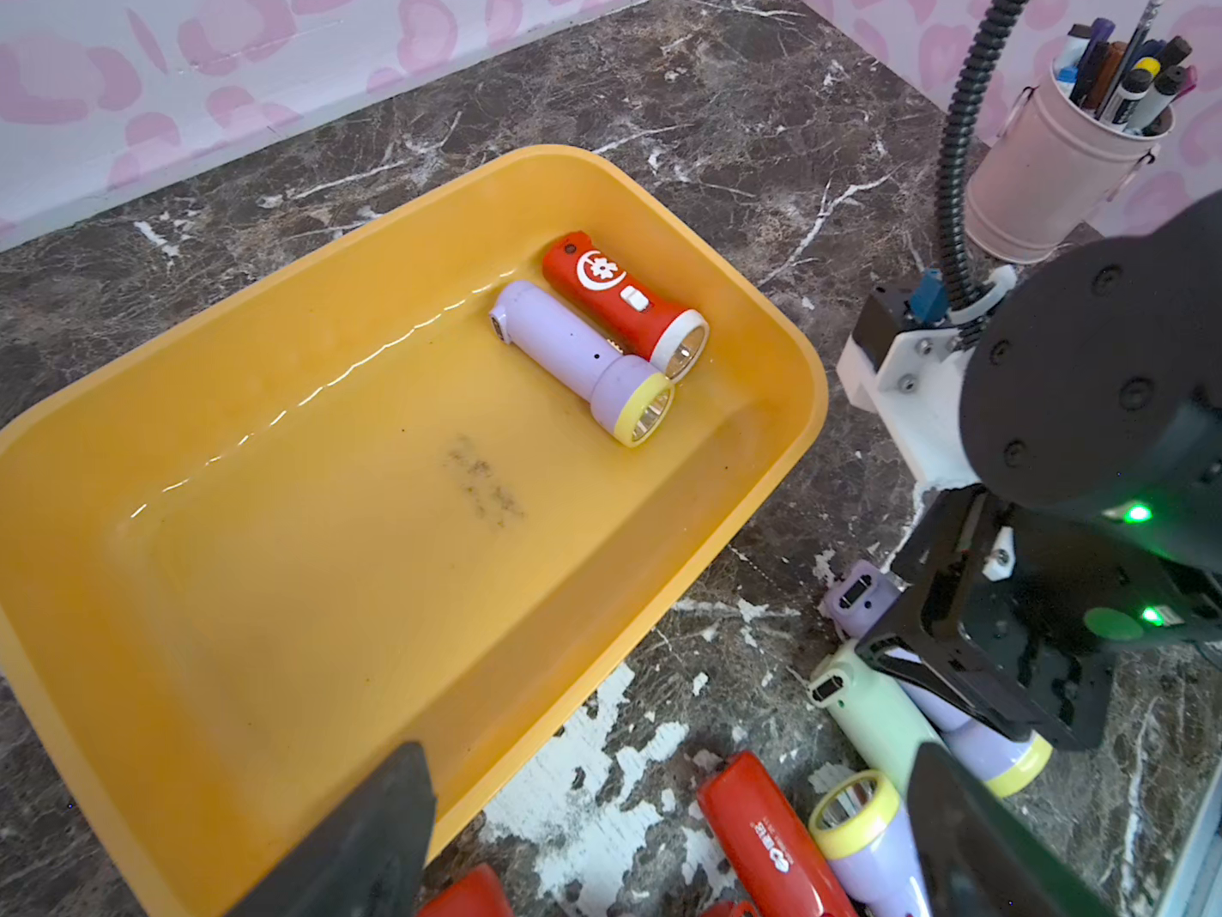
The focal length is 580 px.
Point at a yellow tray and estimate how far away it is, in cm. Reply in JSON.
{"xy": [311, 543], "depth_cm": 30.6}
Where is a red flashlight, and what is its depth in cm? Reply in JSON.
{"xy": [781, 865], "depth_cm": 24.8}
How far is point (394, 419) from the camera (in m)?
0.34
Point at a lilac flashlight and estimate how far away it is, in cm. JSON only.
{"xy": [626, 390], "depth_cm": 32.3}
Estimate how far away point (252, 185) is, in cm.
40.6
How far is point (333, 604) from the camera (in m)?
0.30
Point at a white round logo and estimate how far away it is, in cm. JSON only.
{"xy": [597, 271], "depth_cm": 37.2}
